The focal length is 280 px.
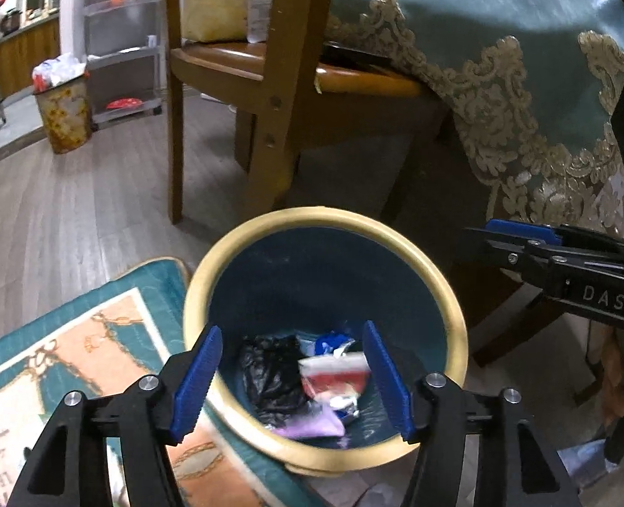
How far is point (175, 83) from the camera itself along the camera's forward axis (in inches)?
15.07

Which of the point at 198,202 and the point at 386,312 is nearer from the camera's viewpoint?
the point at 386,312

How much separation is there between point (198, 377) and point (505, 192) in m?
0.35

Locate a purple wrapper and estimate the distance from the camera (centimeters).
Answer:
(311, 426), 31.1 centimeters

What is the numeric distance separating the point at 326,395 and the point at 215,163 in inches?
28.63

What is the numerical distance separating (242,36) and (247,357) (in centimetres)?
46.0

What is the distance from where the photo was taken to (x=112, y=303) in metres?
0.21

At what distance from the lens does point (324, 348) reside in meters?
0.41

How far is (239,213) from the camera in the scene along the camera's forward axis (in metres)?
0.67

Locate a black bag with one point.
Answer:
(271, 374)

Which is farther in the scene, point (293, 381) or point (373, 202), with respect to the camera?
point (373, 202)

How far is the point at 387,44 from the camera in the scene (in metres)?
0.28

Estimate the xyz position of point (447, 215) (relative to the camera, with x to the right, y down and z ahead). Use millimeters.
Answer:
(462, -128, 870)

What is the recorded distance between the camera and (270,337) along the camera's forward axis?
0.40 meters

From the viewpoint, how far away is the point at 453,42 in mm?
212

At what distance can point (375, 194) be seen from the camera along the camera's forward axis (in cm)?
84.8

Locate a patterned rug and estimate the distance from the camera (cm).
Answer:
(66, 365), 16.0 cm

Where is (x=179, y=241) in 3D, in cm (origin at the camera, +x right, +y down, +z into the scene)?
(-29.3, -2.7, 57.0)

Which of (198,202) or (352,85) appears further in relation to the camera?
(198,202)

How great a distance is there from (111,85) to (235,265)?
1226 millimetres
